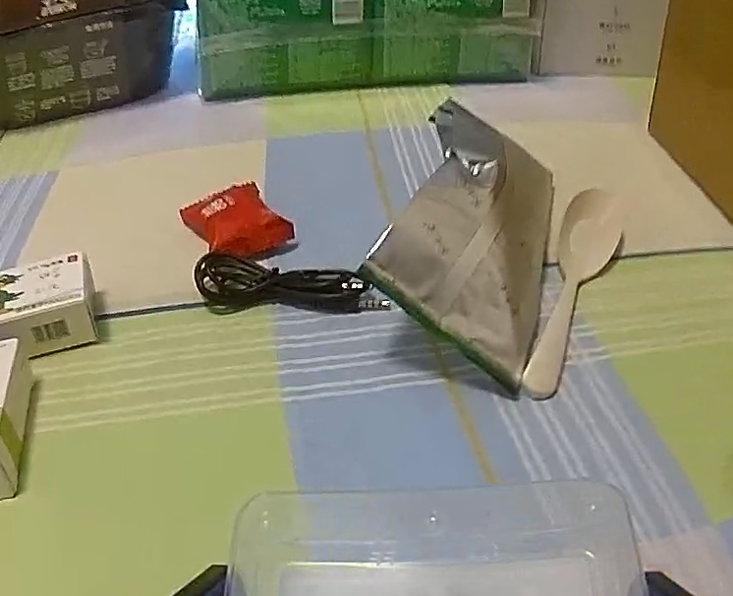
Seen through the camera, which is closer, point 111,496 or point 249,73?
point 111,496

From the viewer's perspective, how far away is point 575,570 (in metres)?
0.13

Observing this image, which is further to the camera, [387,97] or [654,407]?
[387,97]

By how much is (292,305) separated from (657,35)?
44.8 cm

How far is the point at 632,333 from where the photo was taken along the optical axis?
33.2 cm

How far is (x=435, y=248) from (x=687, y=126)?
255 mm

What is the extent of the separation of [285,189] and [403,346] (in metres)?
0.16

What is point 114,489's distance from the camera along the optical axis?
0.26 m

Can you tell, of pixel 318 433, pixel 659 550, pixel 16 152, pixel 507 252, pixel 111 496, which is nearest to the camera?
pixel 659 550

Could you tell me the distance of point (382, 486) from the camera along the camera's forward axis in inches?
10.30

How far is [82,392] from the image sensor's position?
1.002 ft

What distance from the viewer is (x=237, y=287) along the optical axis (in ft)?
1.15

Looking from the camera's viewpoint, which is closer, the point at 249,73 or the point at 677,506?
the point at 677,506

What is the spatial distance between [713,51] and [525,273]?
0.709 ft

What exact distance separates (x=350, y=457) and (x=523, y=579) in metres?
0.15

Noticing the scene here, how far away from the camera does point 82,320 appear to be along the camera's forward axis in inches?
12.77

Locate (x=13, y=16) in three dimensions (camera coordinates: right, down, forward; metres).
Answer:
(-0.262, -0.214, 0.471)

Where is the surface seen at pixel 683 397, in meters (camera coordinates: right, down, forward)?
(0.137, 0.041, 0.296)

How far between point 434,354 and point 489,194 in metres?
0.08

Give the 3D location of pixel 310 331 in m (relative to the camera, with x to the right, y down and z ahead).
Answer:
(-0.026, 0.015, 0.336)

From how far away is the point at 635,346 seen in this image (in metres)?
0.32

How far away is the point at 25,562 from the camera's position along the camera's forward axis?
23.3 centimetres

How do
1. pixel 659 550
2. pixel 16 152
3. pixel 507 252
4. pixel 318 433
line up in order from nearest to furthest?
pixel 659 550 → pixel 318 433 → pixel 507 252 → pixel 16 152
